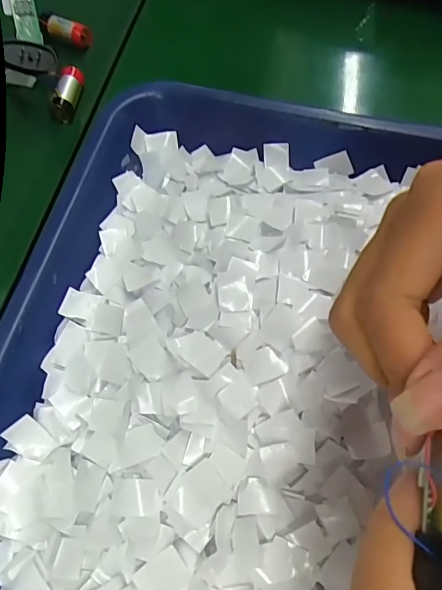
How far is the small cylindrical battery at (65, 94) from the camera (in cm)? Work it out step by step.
Edges: (75, 67), (57, 121)
True size ≈ 3.9 cm
Apparent size = √((75 − 57)² + (121 − 67)²) = 57 px
Focal length ≈ 450 px
Depth = focal length × true size / apparent size = 450 × 3.9 / 57 = 30.8 cm
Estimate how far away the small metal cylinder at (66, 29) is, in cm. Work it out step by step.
Edges: (40, 20), (92, 40)
True size ≈ 4.1 cm
Apparent size = √((92 − 40)² + (40 − 20)²) = 56 px
Depth = focal length × true size / apparent size = 450 × 4.1 / 56 = 32.9 cm
